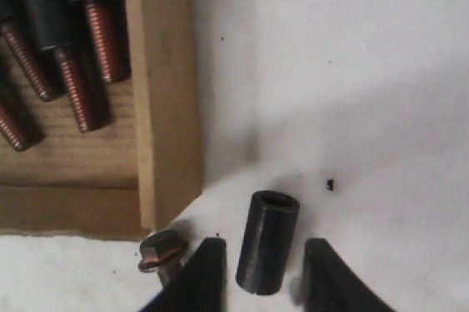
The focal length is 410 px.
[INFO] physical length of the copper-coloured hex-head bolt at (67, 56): 1.3 in
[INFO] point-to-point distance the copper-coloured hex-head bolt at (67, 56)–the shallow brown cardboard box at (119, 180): 2.1 in
